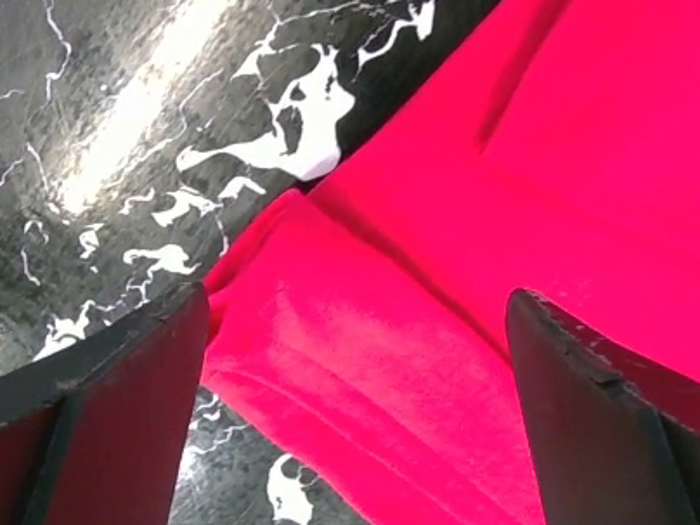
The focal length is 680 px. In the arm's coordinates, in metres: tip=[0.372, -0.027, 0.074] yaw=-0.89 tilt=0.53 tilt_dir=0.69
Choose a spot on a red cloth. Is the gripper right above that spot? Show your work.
Red cloth: pixel (667, 142)
Where the gripper would land: (360, 222)
Error right in the picture ≈ 0.089 m
Error up in the picture ≈ 0.026 m
Picture right, in the arm's axes = (cos(yaw), sin(yaw)) = (cos(-0.89), sin(-0.89)) = (0.629, -0.777)
Picture up, in the arm's axes = (-sin(yaw), cos(yaw)) = (0.777, 0.629)
Move = error right × picture right + error up × picture up = 0.089 × (0.629, -0.777) + 0.026 × (0.777, 0.629) = (0.076, -0.053) m
Target = tip + move = (0.372, -0.027) + (0.076, -0.053) = (0.448, -0.080) m
Length of the move = √(0.076² + (-0.053)²) = 0.093 m
Lined up (within 0.02 m)? 0.093 ≥ 0.02, so no
